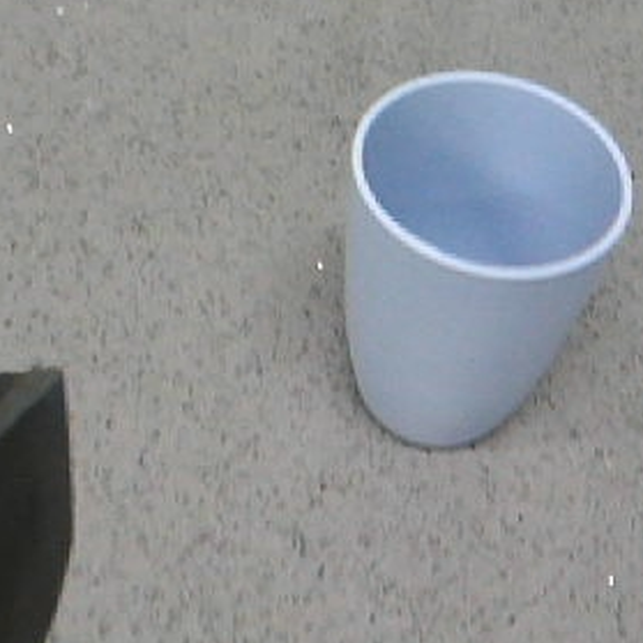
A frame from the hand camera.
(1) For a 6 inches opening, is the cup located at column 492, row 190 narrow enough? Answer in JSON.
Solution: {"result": true}
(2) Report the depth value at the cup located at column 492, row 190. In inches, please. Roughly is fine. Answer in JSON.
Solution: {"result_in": 14}
